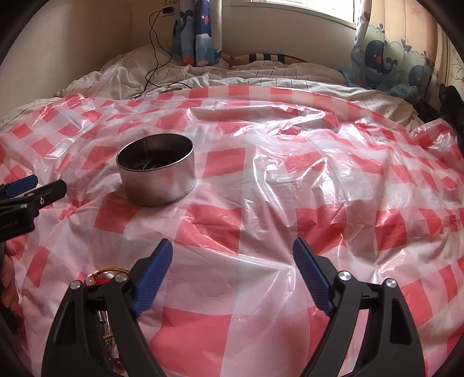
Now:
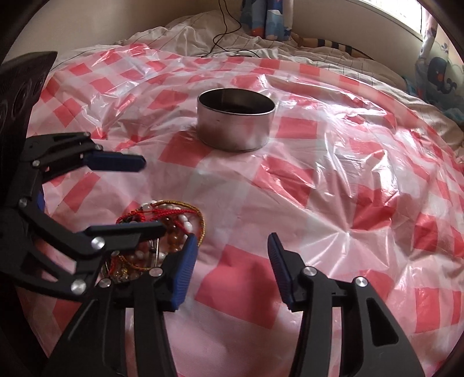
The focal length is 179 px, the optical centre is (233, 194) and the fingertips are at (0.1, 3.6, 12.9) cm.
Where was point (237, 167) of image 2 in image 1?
[160, 226]
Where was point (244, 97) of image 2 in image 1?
[165, 141]
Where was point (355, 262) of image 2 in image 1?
[303, 297]
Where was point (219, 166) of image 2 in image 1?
[143, 229]
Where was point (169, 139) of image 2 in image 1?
[100, 204]
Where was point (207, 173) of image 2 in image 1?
[133, 238]
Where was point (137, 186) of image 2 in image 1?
[81, 256]
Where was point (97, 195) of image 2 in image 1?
[51, 269]
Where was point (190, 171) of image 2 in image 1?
[119, 238]
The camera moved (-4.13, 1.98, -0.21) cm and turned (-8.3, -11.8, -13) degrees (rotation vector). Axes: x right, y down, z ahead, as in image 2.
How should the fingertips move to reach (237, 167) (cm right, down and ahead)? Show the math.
Same point in image 1: (160, 226)
Lens distortion: too large to triangulate
Estimated depth: about 17.3 cm
Right of the camera = (x - centre x) * depth / focal length = (237 - 233) * 17.3 / 179 = 0.4 cm
Down from the camera = (y - centre y) * depth / focal length = (167 - 194) * 17.3 / 179 = -2.6 cm
From the fingertips = (right, down, depth) - fingertips = (0.4, -2.6, 17.3) - (0.1, 3.6, 12.9) = (0.3, -6.2, 4.4) cm
Between the fingers? no
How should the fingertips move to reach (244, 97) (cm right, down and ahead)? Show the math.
Same point in image 1: (165, 141)
Lens distortion: too large to triangulate
Estimated depth: about 23.3 cm
Right of the camera: about 1.7 cm
Down from the camera: about -14.3 cm
From the fingertips = (right, down, depth) - fingertips = (1.7, -14.3, 23.3) - (0.1, 3.6, 12.9) = (1.6, -17.9, 10.4) cm
Between the fingers? no
